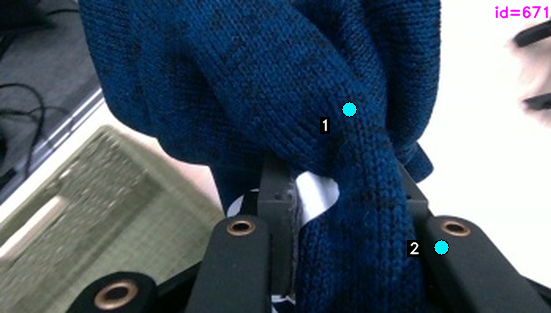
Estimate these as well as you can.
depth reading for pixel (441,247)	2.5 inches
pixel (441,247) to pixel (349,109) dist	1.4 inches
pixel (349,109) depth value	3.0 inches
